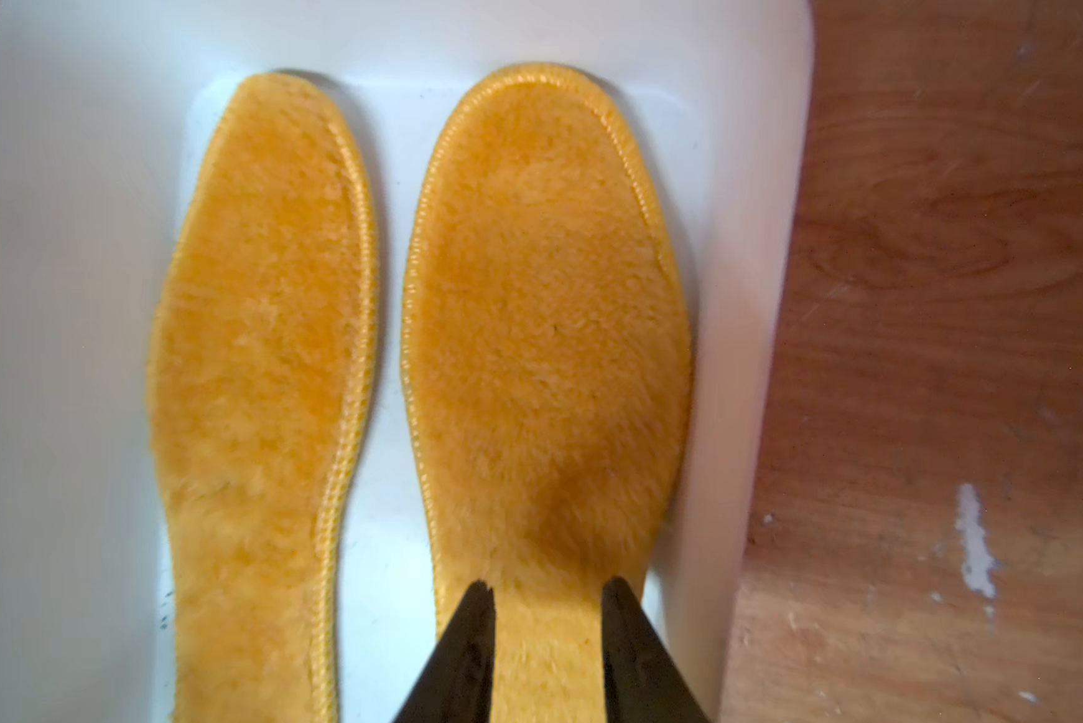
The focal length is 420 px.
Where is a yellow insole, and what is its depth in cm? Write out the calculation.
Position in the image: (548, 338)
Edges: (408, 408), (689, 402)
Apparent size = sqrt((689 - 408)^2 + (408 - 402)^2) = 281 px
Actual size ≈ 7.8 cm
Depth = focal length * actual size / apparent size = 420 * 7.8 / 281 = 11.7 cm
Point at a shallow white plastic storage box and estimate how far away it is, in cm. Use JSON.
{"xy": [109, 84], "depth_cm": 11.9}
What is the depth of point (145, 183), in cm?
13.2
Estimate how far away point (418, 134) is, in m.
0.127
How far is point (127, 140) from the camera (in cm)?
12.6
